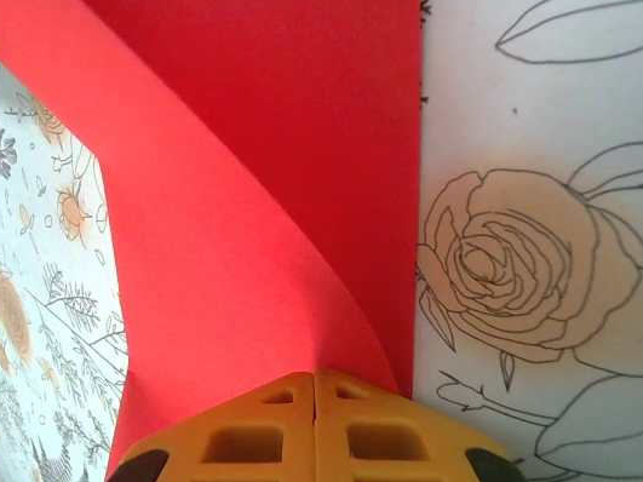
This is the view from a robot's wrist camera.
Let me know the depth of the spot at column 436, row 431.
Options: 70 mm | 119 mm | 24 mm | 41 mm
70 mm
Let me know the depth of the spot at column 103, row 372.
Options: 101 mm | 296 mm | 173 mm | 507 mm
173 mm
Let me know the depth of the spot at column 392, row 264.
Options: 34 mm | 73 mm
73 mm
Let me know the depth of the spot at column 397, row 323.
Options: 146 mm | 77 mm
77 mm
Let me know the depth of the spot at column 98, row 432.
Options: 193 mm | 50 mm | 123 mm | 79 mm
193 mm
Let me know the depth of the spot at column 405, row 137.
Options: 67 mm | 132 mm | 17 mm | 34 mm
67 mm
